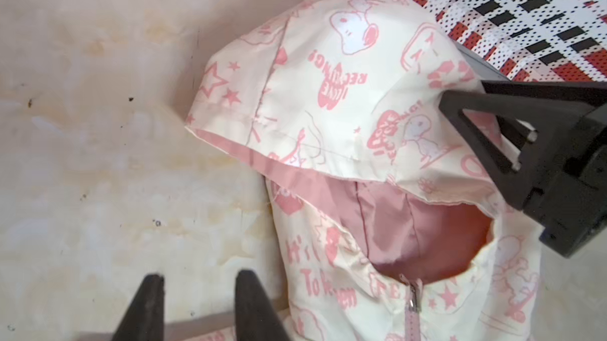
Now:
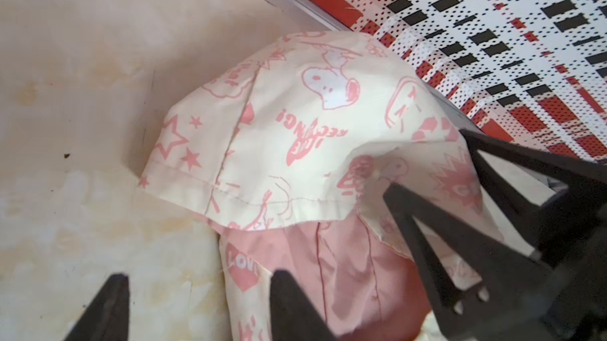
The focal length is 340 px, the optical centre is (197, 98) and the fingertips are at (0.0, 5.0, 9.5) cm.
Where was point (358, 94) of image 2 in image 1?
[375, 38]
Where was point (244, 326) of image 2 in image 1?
[291, 243]
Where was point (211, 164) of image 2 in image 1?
[250, 100]
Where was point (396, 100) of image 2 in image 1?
[414, 44]
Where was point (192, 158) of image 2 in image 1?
[232, 96]
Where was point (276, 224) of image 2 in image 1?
[310, 164]
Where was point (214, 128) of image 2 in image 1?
[251, 70]
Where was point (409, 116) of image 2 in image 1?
[426, 59]
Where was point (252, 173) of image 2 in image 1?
[288, 108]
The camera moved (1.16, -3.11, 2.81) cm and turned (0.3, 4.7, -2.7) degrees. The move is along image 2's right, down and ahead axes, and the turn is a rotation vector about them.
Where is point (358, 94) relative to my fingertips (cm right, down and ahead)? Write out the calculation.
Match in image 1: (375, 38)
Lens distortion: small
With the camera's turn undone = (375, 38) rotated by (-0.3, -4.7, 2.7) degrees = (343, 50)
Shift in y = 50 - 94 = -44 px
Pixels from centre = 50 - 98 = -48 px
Depth = (focal length × move down - pixels from centre × move ahead) / shift = (340 × (-3.11) - (-48) × 2.81) / (-44) = (-1057.4 - (-134.88)) / (-44) = -922.52 / (-44) = 21.0 cm
Right of the camera = (x - centre x) × depth / focal length = (358 - 197) × 21.0 / 340 = 9.9 cm
Down from the camera = (y - centre y) × depth / focal length = (94 - 98) × 21.0 / 340 = -0.2 cm
From the fingertips = (right, down, depth) - fingertips = (9.9, -0.2, 21.0) - (0.0, 5.0, 9.5) = (9.9, -5.2, 11.5) cm
Would closing now pinch that exact spot? no
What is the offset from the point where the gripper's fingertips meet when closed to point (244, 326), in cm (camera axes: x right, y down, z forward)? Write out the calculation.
Match in image 1: (291, 243)
Lens distortion: small
With the camera's turn undone = (291, 243) rotated by (-0.3, -4.7, 2.7) degrees = (255, 246)
Shift in y = 246 - 326 = -80 px
Pixels from centre = 246 - 98 = 148 px
Depth = (focal length × move down - pixels from centre × move ahead) / shift = (340 × (-3.11) - 148 × 2.81) / (-80) = (-1057.4 - 415.88) / (-80) = -1473.28 / (-80) = 18.4 cm
Right of the camera ≈ 2.6 cm
Down from the camera ≈ 11.6 cm
From the fingertips = (right, down, depth) - fingertips = (2.6, 11.6, 18.4) - (0.0, 5.0, 9.5) = (2.6, 6.6, 8.9) cm
Would closing now pinch that exact spot? no
